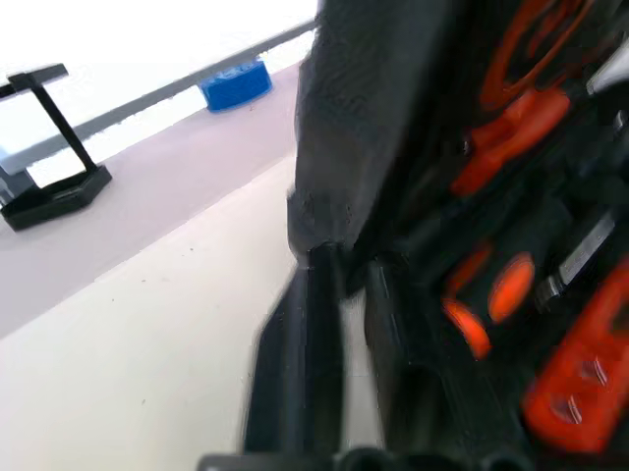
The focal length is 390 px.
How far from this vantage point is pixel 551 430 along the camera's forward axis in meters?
0.100

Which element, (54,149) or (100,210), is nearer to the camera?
(100,210)

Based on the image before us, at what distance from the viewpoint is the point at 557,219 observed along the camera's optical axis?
142mm

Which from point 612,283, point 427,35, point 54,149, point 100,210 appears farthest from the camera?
point 54,149

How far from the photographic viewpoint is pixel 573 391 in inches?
4.19

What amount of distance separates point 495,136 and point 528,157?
0.023 meters

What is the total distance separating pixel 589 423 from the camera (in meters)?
0.100

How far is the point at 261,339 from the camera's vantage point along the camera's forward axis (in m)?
0.075

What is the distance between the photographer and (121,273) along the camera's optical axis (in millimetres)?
268

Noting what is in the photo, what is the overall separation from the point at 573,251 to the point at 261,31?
36.49 inches

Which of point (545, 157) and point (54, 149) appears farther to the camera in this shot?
point (54, 149)

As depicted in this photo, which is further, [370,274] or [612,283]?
[612,283]

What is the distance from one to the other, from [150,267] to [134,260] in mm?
26

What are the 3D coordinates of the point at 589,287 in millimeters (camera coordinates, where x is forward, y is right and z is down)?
(130, 94, 16)

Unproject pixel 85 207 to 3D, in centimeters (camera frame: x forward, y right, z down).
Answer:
(42.9, -25.4, -3.5)

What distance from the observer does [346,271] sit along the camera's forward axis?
0.322 ft

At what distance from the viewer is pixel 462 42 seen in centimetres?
8.1

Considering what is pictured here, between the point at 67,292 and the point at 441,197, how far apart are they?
0.266 meters

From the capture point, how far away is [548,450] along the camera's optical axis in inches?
3.67

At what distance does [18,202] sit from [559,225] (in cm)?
55.0

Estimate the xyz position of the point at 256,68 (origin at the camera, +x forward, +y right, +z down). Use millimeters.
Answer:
(584, -86, -259)

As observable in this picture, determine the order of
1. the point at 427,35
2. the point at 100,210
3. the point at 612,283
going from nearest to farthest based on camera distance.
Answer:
the point at 427,35, the point at 612,283, the point at 100,210
